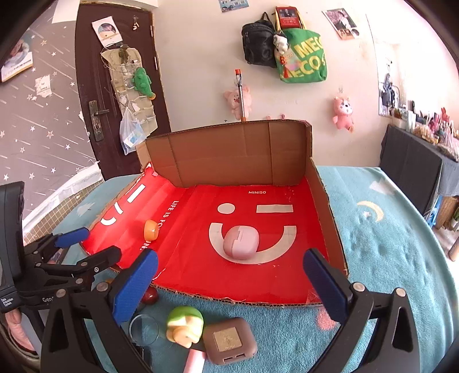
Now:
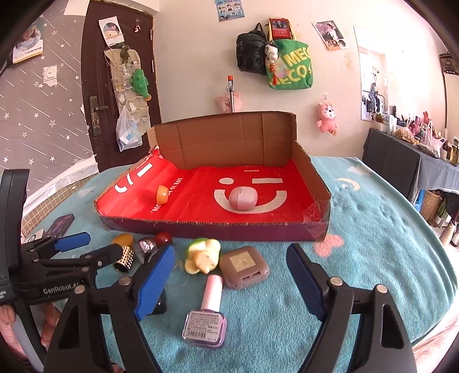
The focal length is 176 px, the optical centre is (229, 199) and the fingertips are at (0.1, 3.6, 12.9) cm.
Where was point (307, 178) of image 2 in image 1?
[320, 212]
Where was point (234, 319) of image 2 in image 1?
out of view
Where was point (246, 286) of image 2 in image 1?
[229, 363]
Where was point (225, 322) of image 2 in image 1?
out of view
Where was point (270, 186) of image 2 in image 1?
[277, 217]
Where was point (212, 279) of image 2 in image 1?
[193, 355]
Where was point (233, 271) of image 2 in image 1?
[215, 350]
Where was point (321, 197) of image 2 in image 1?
[332, 253]
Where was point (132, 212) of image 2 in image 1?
[122, 248]
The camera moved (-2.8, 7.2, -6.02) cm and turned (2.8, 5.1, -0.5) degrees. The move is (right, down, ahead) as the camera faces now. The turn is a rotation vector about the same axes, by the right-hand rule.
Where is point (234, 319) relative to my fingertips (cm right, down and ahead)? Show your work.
Match in image 1: out of view, so can't triangulate
Estimated depth: about 13.8 cm
Right of the camera: about 0.4 cm
Down from the camera: about 11.3 cm
Offset = (right, down, depth) - fingertips = (0.4, 11.3, 13.8) - (0.1, 3.6, 12.9) = (0.3, 7.7, 0.9) cm
Would closing now pinch that exact spot? no
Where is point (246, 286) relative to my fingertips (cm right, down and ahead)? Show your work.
Match in image 1: (229, 363)
Lens distortion: too large to triangulate
Estimated depth: about 16.3 cm
Right of the camera: about 1.7 cm
Down from the camera: about 8.8 cm
Offset = (right, down, depth) - fingertips = (1.7, 8.8, 16.3) - (0.1, 3.6, 12.9) = (1.6, 5.2, 3.4) cm
Would closing now pinch that exact spot? no
